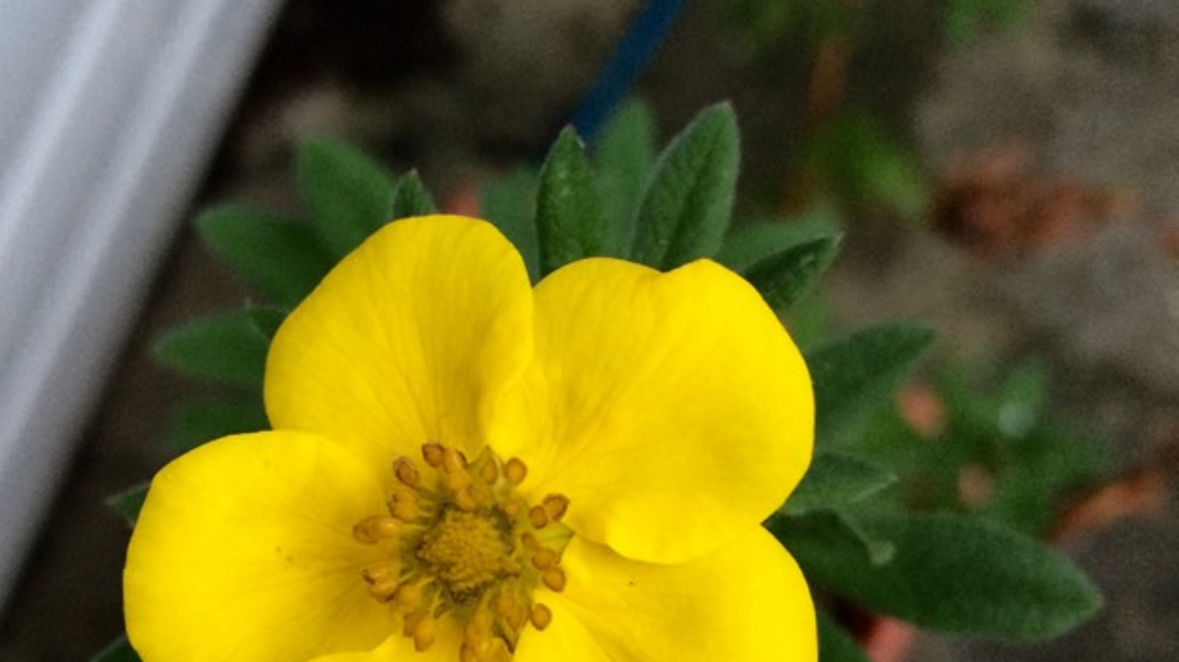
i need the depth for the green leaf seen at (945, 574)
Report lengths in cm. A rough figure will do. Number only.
12

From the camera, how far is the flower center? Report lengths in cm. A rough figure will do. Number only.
9

